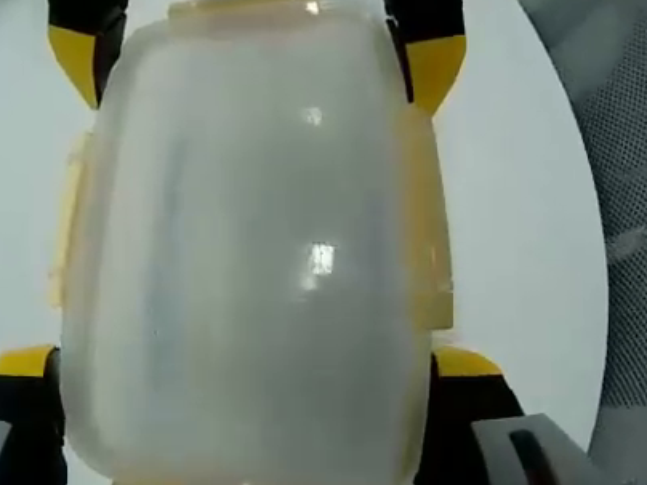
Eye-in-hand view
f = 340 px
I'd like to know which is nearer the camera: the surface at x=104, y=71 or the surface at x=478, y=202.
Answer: surface at x=104, y=71
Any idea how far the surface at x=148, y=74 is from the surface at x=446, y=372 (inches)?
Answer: 7.3
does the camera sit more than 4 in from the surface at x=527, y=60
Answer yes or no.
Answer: Yes.
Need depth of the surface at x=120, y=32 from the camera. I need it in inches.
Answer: 3.6
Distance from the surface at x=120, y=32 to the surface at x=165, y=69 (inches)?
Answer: 2.1
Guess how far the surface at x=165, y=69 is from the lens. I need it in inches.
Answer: 5.6
